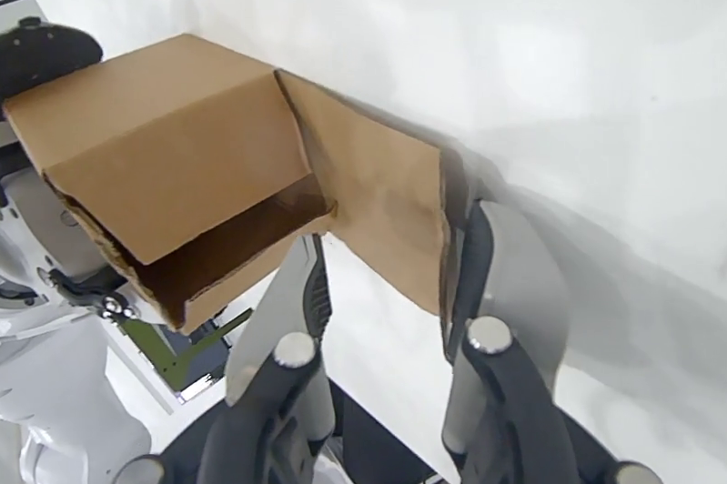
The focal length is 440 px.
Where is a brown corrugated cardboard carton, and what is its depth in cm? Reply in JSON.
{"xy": [190, 156], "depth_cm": 14.2}
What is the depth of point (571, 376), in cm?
13.2
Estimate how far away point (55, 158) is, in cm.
12.1
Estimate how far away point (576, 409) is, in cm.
14.2
